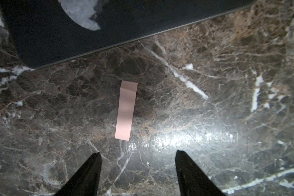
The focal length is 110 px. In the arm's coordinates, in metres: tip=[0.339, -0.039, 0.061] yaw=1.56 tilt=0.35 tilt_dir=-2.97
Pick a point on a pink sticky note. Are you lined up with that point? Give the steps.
Pink sticky note: pixel (126, 110)
Where the gripper would land: (138, 131)
Offset right in the image ≈ -0.015 m
Offset up in the image ≈ 0.027 m
Image right, in the arm's axes = (cos(yaw), sin(yaw)) = (cos(1.56), sin(1.56)) = (0.011, 1.000)
Image up, in the arm's axes = (-sin(yaw), cos(yaw)) = (-1.000, 0.011)
Move = offset right * image right + offset up * image up = -0.015 * (0.011, 1.000) + 0.027 * (-1.000, 0.011) = (-0.027, -0.015) m
Goal = tip + move = (0.339, -0.039) + (-0.027, -0.015) = (0.312, -0.054) m
Distance to move = sqrt((-0.027)^2 + (-0.015)^2) = 0.031 m
Lined up (within 0.02 m)? 0.031 >= 0.02, so no
